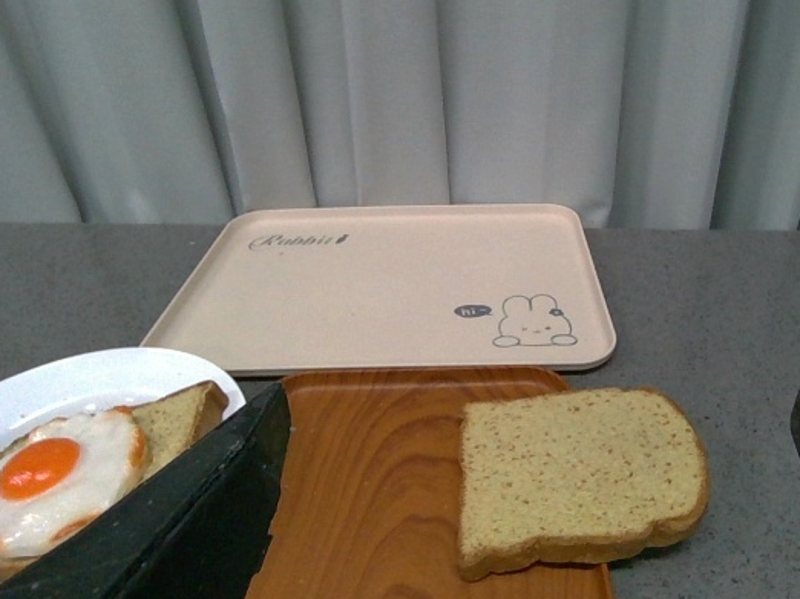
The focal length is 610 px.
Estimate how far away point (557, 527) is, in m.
0.318
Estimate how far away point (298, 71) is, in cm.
60.2
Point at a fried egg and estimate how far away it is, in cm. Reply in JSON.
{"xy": [51, 471], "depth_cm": 32.6}
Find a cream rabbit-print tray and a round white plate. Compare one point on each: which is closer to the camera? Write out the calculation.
Cream rabbit-print tray: pixel (386, 276), depth ≈ 57.6 cm
Round white plate: pixel (80, 380), depth ≈ 42.9 cm
Compare the depths: 42.9 < 57.6
Answer: round white plate
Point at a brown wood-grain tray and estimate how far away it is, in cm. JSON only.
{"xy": [371, 500], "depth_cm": 36.5}
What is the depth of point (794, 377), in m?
0.454
